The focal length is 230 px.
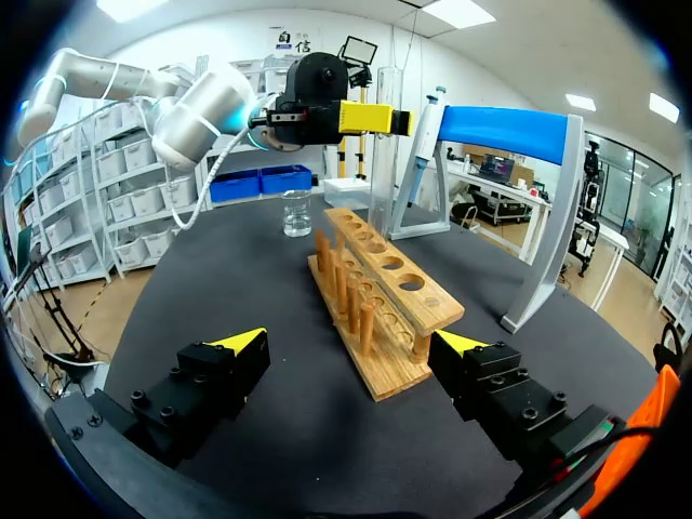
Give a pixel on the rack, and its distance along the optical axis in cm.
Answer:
(382, 282), 18.1 cm

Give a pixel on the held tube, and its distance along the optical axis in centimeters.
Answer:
(386, 142), 16.7 centimeters

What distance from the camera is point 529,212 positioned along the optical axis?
3036 mm

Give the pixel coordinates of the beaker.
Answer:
(296, 213)

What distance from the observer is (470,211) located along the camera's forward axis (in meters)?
1.50

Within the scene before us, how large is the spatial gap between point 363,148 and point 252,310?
2.00 metres

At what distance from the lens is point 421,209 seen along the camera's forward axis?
2.093 ft

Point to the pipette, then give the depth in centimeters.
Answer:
(426, 121), 32.0 centimeters

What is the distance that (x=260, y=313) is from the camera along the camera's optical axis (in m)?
0.26

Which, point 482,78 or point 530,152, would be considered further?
point 482,78

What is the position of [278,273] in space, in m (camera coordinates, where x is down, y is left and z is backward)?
(0.031, 0.109, -0.333)

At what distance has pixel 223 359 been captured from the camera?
0.06m

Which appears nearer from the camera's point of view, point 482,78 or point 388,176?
point 388,176

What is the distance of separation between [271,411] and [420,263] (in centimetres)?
30.6

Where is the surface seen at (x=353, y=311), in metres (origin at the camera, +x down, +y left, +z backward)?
(0.055, -0.002, -0.205)

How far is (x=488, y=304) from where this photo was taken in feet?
0.87

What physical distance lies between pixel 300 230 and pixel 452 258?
29.7cm

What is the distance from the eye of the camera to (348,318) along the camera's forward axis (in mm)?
214

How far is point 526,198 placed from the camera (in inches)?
51.28

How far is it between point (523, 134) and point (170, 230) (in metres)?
2.30

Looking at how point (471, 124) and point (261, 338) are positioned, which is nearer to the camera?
point (261, 338)
